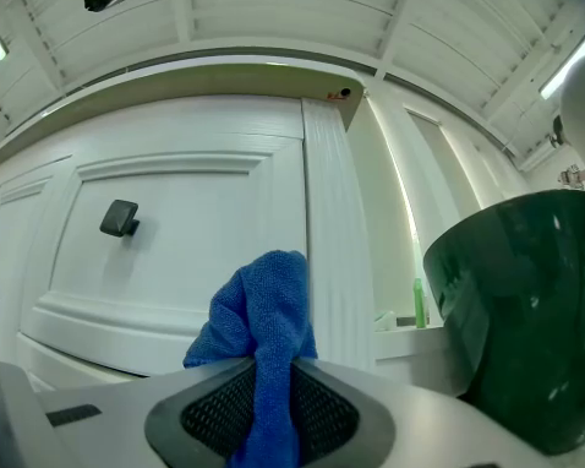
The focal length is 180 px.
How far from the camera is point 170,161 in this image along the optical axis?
0.504ft

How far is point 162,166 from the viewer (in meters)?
0.152

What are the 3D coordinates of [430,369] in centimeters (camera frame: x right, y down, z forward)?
(57.4, 51.0, 53.3)

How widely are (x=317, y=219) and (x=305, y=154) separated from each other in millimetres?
76

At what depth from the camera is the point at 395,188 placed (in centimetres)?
122.5

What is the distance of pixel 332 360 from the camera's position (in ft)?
0.351

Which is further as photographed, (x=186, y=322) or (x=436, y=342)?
(x=436, y=342)

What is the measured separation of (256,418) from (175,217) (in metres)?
0.156

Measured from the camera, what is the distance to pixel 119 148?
152mm

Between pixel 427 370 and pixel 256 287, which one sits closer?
pixel 256 287

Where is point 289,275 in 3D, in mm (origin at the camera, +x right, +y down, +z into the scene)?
(-2, 23, 103)

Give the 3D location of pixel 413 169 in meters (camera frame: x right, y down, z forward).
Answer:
(0.849, -0.474, 1.204)

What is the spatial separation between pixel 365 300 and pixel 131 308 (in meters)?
0.177

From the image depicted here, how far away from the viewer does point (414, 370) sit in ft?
1.718

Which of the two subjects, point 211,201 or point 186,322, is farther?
point 211,201

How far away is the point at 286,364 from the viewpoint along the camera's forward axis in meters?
0.084

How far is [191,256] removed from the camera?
12.7 centimetres

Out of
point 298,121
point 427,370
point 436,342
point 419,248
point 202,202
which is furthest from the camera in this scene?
point 419,248

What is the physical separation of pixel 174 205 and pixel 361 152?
1.428 m

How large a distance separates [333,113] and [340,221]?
6.56 inches

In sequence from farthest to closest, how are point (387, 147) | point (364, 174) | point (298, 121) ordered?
point (387, 147), point (364, 174), point (298, 121)

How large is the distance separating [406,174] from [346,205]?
4.547ft

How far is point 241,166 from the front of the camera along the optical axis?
0.165 m
